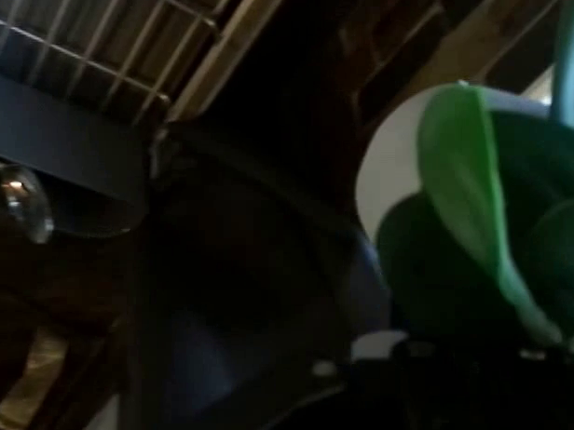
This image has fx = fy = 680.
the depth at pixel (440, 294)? 142 millimetres
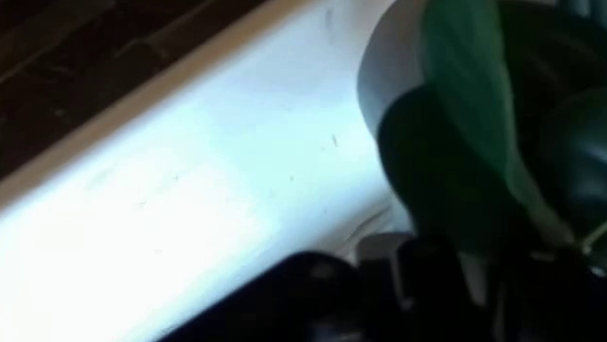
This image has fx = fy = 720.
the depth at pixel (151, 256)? 233 millimetres
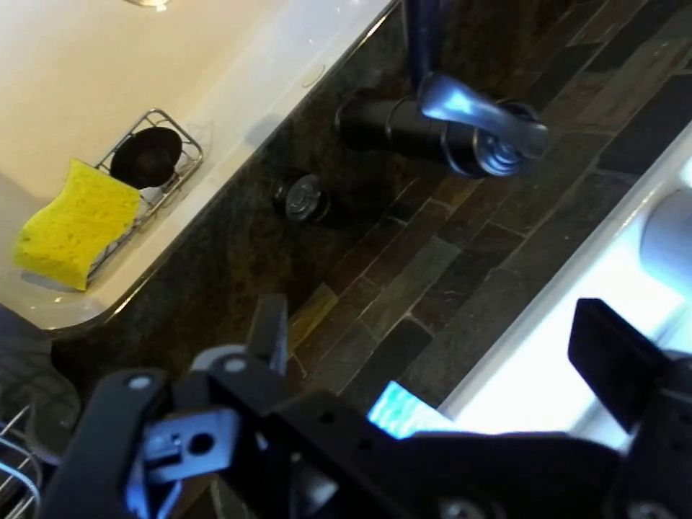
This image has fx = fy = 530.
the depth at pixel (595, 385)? 147 millimetres
